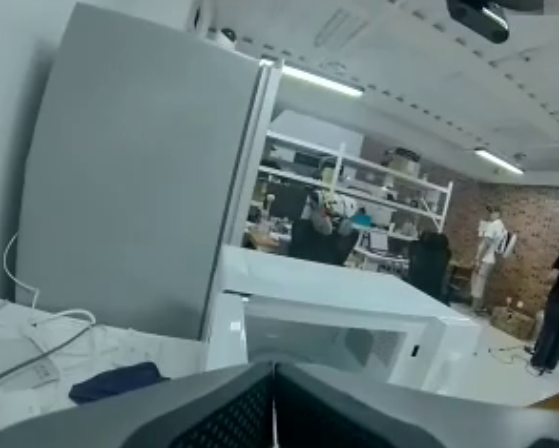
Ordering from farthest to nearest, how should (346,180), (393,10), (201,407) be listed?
(346,180), (393,10), (201,407)

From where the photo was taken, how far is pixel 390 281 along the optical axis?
634mm

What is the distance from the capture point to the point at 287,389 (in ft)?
0.306

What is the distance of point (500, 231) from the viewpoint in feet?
10.943

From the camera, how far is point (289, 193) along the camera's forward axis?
296.6 cm

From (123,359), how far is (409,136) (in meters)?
4.095

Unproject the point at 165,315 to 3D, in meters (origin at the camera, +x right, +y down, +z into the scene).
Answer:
(-0.308, 0.248, 0.728)

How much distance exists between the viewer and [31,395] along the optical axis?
347 mm

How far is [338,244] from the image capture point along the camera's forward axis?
78.04 inches

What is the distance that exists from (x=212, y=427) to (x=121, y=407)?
2.5cm

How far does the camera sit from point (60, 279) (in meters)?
0.618

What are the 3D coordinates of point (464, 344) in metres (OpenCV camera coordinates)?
(0.333, 0.218, 0.449)

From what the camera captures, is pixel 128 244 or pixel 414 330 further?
pixel 128 244

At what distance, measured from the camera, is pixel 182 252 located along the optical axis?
2.355 feet

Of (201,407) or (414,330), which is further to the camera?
(414,330)

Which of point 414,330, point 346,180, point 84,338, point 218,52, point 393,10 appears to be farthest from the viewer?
point 346,180

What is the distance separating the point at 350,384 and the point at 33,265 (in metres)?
0.815

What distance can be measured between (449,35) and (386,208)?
79.91 inches

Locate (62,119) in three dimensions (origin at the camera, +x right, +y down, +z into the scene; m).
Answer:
(-0.512, -0.246, 0.559)

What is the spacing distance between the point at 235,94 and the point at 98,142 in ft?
1.172

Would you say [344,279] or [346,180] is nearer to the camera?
[344,279]

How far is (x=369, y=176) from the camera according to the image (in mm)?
3485

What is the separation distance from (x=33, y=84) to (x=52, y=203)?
364 mm
